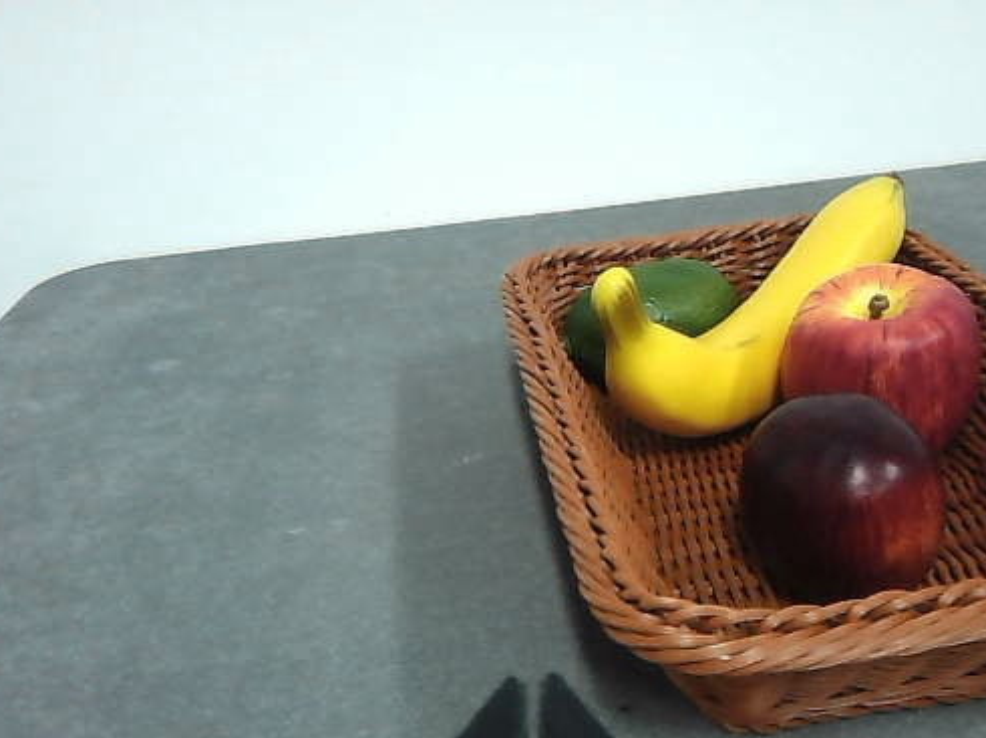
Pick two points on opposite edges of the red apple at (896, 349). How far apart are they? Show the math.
Real size ≈ 6.7 cm
Opposite edges: (798, 314), (980, 379)
Apparent size = √((980 − 798)² + (379 − 314)²) = 193 px
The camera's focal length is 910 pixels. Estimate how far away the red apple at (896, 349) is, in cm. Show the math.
Distance from the camera = focal length × real size ÷ apparent size = 910 × 6.7 ÷ 193 = 31.6 cm
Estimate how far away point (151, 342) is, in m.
0.546
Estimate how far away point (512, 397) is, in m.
0.452
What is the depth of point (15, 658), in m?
0.315
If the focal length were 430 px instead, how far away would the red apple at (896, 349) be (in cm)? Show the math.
Distance from the camera = focal length × real size ÷ apparent size = 430 × 6.7 ÷ 193 = 14.9 cm
